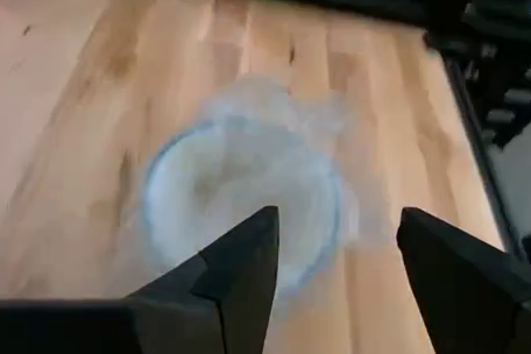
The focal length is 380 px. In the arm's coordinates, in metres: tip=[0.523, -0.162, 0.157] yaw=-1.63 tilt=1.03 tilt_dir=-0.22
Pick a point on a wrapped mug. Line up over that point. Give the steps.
Wrapped mug: at (239, 197)
Spot straight below the gripper: (264, 342)
Offset right in the image ≈ -0.026 m
Offset up in the image ≈ 0.097 m
Image right, in the arm's axes = (cos(yaw), sin(yaw)) = (cos(-1.63), sin(-1.63)) = (-0.059, -0.998)
Image up, in the arm's axes = (-sin(yaw), cos(yaw)) = (0.998, -0.059)
Move = offset right × image right + offset up × image up = -0.026 × (-0.059, -0.998) + 0.097 × (0.998, -0.059) = (0.098, 0.020) m
Target = tip + move = (0.523, -0.162) + (0.098, 0.020) = (0.621, -0.142) m
Distance to move = √(0.098² + 0.020²) = 0.100 m
Already lined up (within 0.02 m)? 0.100 ≥ 0.02, so no
